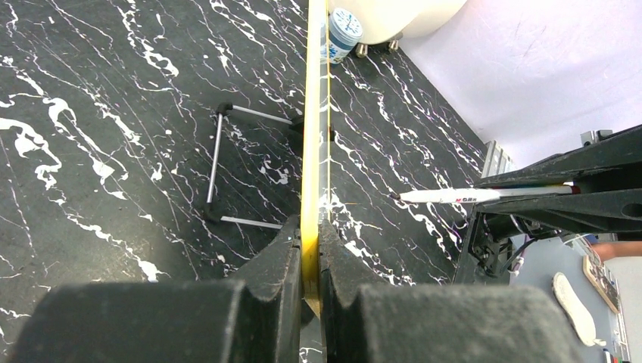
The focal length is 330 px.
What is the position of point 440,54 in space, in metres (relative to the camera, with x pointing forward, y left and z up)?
(0.756, -0.293, 0.305)

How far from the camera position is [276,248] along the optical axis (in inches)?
4.06

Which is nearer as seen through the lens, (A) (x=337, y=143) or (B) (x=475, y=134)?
(A) (x=337, y=143)

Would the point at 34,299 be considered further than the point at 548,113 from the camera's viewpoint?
No

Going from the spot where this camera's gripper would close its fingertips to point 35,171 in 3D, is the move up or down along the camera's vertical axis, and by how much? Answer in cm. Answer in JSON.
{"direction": "up", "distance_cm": 3.0}

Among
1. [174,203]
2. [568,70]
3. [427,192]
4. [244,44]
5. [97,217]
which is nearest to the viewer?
[427,192]

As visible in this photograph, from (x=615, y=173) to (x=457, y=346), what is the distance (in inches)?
9.76

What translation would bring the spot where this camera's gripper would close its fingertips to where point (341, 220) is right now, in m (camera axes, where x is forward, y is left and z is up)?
(0.302, -0.039, -0.031)

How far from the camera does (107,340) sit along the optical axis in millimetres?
32

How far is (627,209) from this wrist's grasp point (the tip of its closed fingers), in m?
0.178

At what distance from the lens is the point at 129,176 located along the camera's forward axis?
32.3 centimetres

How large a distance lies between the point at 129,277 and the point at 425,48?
2.476ft

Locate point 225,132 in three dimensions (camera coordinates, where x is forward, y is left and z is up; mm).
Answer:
(406, 111, 65)

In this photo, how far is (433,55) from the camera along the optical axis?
0.765m

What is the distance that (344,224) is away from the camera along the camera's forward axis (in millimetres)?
451

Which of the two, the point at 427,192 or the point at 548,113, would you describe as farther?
the point at 548,113

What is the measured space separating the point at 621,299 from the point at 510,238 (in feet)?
1.726

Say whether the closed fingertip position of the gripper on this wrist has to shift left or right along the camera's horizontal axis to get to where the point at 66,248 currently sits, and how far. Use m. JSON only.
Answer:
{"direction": "left", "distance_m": 0.208}

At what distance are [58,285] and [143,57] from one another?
264 mm

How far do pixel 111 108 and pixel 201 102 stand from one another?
10.0cm

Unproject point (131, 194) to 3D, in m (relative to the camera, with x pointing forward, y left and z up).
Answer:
(0.318, 0.180, -0.010)

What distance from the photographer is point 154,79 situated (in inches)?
15.02

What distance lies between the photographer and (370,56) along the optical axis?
26.57 inches

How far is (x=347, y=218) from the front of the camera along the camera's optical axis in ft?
1.504

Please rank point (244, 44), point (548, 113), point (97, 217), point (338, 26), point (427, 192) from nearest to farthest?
1. point (427, 192)
2. point (97, 217)
3. point (244, 44)
4. point (338, 26)
5. point (548, 113)

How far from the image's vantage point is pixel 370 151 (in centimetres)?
54.7

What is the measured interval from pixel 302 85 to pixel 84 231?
1.179 ft
